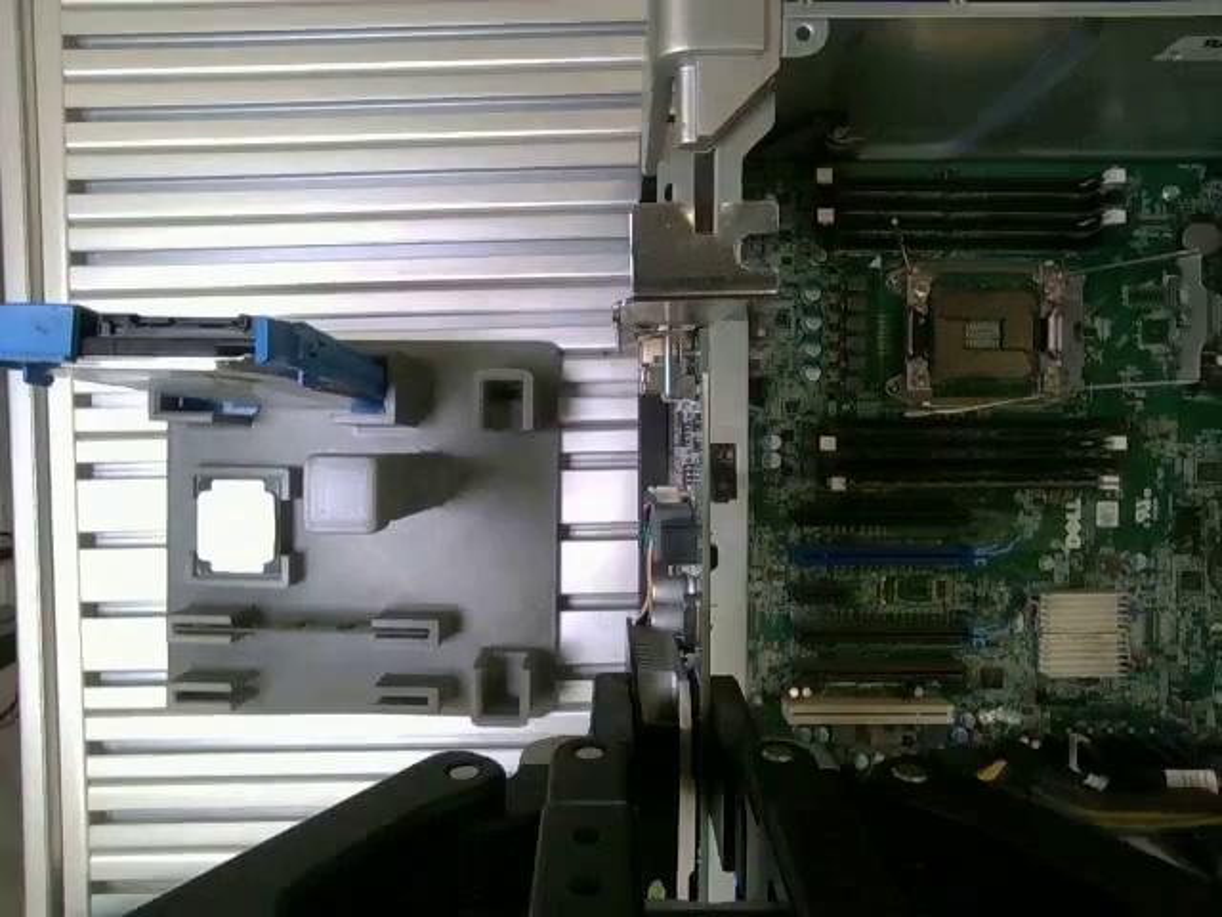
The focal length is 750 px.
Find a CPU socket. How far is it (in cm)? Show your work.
Pixel: (990, 325)
Edge pixels: (907, 335), (1074, 335)
Apparent size = 1074 - 907 = 167 px
Actual size: about 8.4 cm
Depth = focal length * actual size / apparent size = 750 * 8.4 / 167 = 37.7 cm
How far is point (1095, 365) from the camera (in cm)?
39.2
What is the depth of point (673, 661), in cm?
14.2
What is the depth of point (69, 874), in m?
0.430
